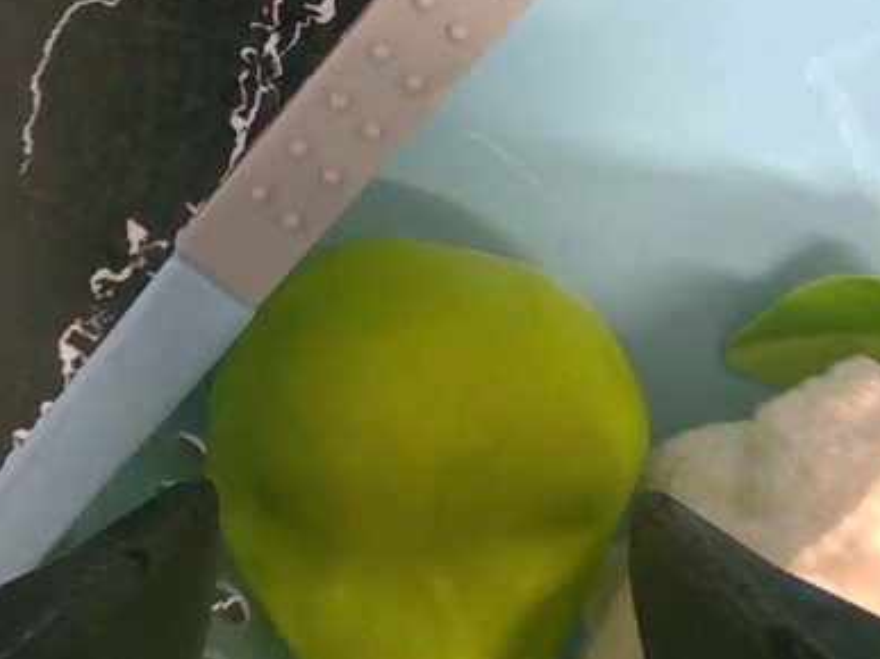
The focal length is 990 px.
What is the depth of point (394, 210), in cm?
18.8
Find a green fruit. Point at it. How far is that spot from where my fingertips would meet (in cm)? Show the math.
Where the fingertips would meet: pixel (419, 511), depth: about 14.9 cm
Green fruit: pixel (428, 407), depth: about 14.2 cm
Ahead = object depth - fingertip depth = 14.2 - 14.9 = -0.7 cm
Right of the fingertips: about 0.1 cm
Down from the fingertips: about -1.6 cm
Total distance = sqrt(ahead^2 + right^2 + down^2) = sqrt((-0.7)^2 + 0.1^2 + (-1.6)^2) = 1.7 cm
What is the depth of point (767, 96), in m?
0.179
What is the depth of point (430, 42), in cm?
9.7
